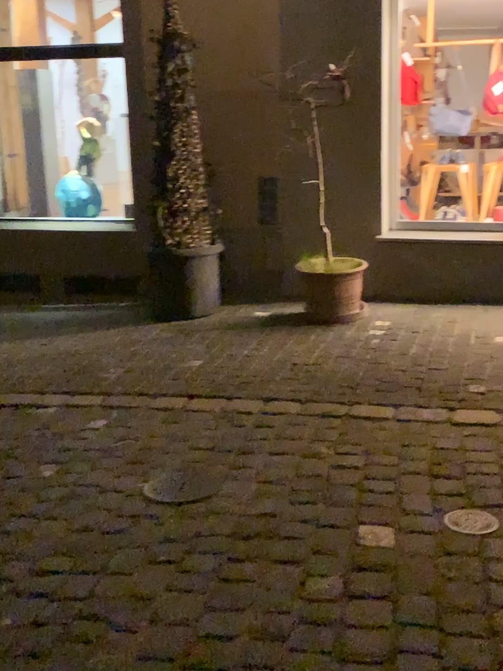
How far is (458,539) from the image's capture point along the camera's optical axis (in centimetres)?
291

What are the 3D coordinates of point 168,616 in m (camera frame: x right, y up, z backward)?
(-0.24, -0.80, -2.53)

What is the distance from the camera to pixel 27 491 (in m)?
3.49

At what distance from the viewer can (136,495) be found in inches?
134

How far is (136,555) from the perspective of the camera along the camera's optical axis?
290 cm

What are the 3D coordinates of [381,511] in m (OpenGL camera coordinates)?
(0.47, -0.64, -3.14)

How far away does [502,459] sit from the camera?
11.6 ft

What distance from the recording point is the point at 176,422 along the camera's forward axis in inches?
165

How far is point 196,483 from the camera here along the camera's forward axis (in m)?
3.48

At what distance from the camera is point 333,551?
2.86 metres

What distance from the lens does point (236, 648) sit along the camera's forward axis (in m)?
2.36

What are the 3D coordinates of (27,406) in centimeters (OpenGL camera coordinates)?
(-118, -37, -458)
